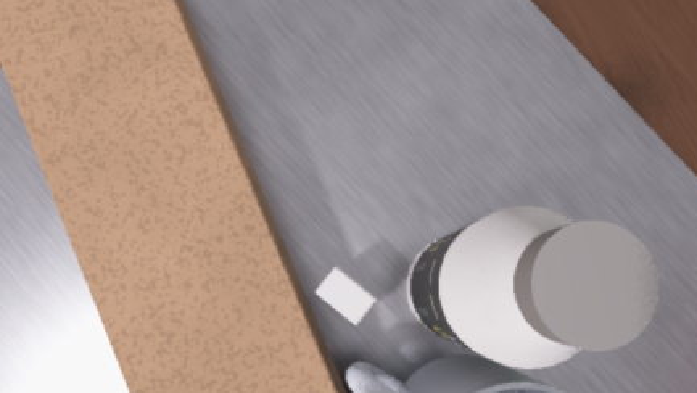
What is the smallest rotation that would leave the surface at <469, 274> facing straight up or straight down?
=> about 67°
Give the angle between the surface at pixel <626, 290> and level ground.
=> about 0°
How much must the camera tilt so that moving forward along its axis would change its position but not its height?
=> about 80°
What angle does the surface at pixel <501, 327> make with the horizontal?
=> about 67°
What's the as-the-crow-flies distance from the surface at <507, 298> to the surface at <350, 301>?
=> about 3 in
